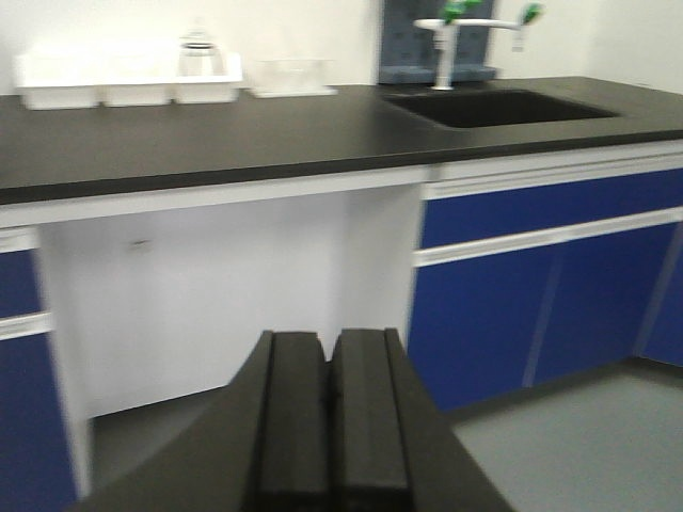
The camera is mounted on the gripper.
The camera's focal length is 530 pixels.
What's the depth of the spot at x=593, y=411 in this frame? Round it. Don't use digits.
one hundred forty-four centimetres
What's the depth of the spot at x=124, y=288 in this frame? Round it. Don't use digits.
one hundred twenty-three centimetres
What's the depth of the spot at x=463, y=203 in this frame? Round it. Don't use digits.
one hundred five centimetres
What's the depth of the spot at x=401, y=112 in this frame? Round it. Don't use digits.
one hundred twenty-seven centimetres
